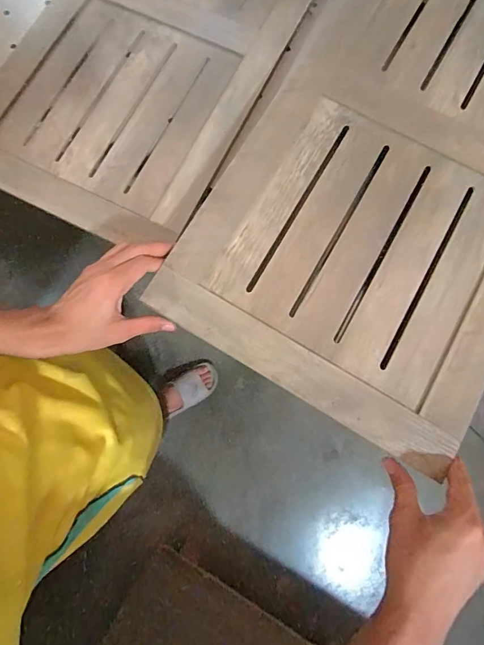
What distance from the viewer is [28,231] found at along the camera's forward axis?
1.749 metres

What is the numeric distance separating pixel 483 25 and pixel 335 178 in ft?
1.053

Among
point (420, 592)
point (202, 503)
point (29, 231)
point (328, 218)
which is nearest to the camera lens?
point (420, 592)

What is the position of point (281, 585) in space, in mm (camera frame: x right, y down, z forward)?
(123, 783, 1302)

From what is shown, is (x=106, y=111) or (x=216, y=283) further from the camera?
(x=106, y=111)

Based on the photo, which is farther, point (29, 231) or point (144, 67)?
point (29, 231)

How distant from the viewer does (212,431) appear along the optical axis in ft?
4.873

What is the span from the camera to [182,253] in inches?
18.48

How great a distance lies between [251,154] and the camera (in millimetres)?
489

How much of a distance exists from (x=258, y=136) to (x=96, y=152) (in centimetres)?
25.2

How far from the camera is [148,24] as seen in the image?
58.9cm

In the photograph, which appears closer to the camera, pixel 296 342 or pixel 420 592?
pixel 420 592

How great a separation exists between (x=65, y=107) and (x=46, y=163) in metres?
0.102

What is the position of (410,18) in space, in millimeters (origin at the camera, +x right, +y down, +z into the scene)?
(241, -437, 502)

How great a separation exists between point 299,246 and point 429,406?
233 millimetres

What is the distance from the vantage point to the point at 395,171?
0.480 m

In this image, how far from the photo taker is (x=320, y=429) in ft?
4.982

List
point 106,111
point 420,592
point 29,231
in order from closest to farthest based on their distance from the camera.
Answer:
point 420,592 → point 106,111 → point 29,231

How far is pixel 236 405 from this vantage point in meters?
1.485

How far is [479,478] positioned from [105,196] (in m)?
1.566

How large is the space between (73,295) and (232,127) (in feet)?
1.115

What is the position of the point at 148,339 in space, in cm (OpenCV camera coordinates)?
(-36.0, 4.7, 153.8)

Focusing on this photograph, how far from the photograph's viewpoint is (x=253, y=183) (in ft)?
1.581
